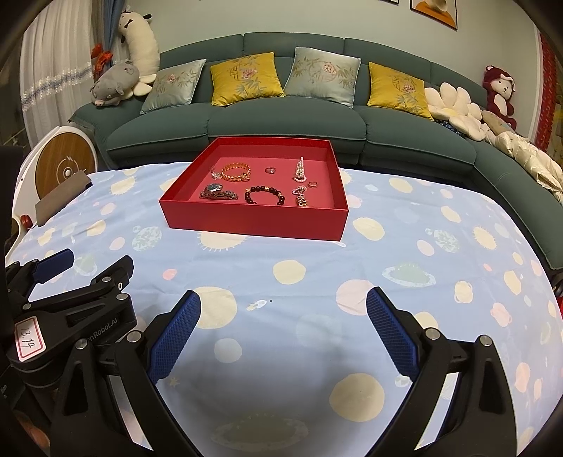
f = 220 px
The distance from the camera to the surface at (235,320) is 0.190 metres.
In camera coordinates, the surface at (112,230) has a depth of 0.279 metres.
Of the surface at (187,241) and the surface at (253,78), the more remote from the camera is the surface at (253,78).
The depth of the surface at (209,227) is 0.274 metres.
